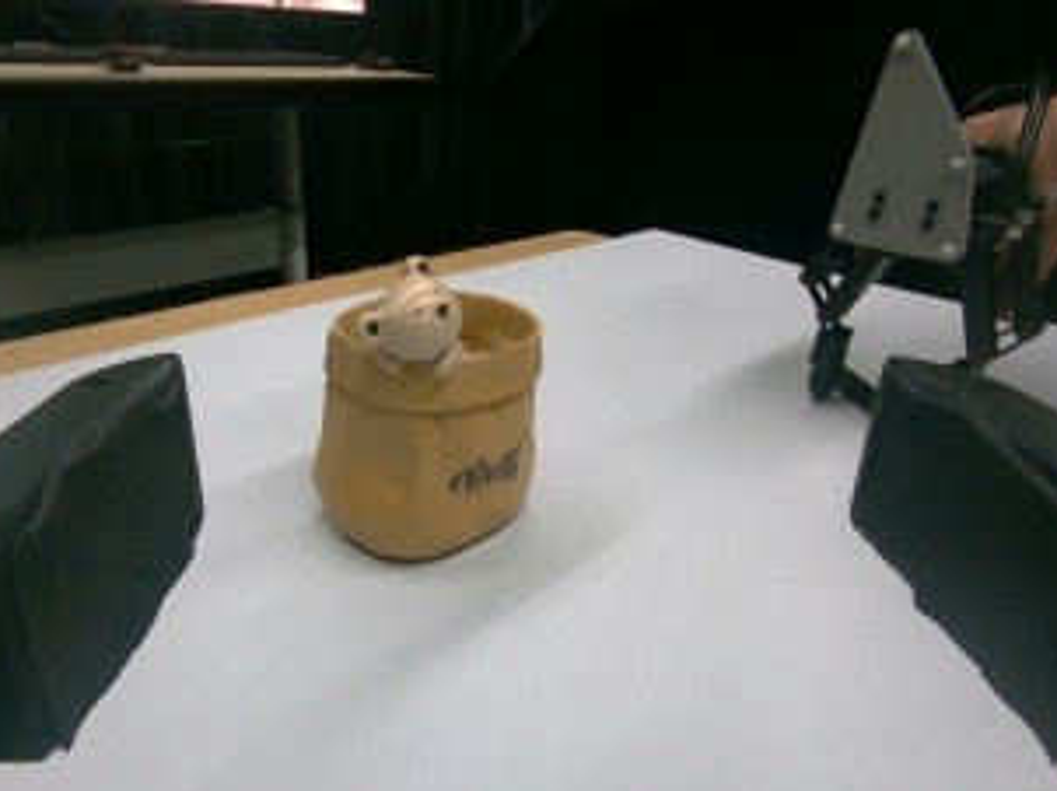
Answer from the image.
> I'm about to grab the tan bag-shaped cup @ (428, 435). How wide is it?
7.5 cm
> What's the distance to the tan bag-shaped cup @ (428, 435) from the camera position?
25.3 cm
